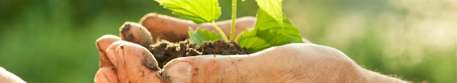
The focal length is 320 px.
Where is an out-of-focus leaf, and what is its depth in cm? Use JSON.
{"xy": [202, 35], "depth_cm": 26.6}
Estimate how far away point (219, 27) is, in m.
0.350
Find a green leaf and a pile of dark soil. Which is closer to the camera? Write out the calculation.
Green leaf: pixel (268, 34), depth: about 23.8 cm
Pile of dark soil: pixel (192, 49), depth: about 21.0 cm
Comparison: 21.0 < 23.8
Closer: pile of dark soil
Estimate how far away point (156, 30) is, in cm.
32.0
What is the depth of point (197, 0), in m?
0.228
